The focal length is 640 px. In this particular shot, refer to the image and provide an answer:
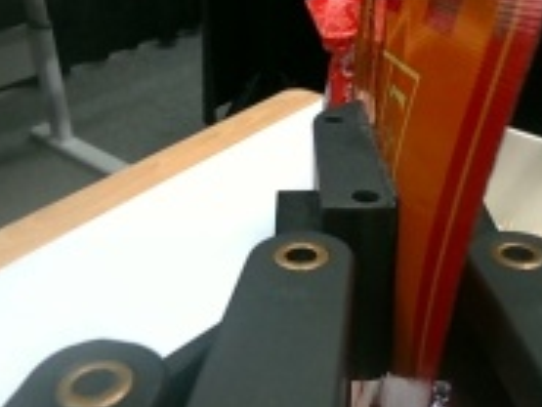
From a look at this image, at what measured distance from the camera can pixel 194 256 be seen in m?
0.513

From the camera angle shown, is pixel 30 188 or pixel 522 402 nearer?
pixel 522 402

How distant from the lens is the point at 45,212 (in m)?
0.595

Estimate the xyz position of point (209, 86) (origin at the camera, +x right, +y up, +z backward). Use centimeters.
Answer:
(-15.8, 30.9, -168.6)

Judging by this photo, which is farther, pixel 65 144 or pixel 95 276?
pixel 65 144

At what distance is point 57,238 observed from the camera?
21.12 inches

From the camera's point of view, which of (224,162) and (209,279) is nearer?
(209,279)

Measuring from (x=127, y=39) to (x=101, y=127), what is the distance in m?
0.659

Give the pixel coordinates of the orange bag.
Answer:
[458, 54]

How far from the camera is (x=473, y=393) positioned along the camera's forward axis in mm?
76

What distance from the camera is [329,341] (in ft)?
0.206

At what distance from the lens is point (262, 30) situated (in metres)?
1.613

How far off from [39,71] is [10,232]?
1469mm

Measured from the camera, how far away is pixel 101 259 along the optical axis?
0.511 meters

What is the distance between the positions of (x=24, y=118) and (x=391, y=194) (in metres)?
2.375

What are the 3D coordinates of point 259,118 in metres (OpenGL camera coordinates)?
(-0.012, 0.100, -0.745)

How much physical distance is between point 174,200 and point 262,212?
8.2 centimetres

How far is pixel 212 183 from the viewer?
60.7 cm
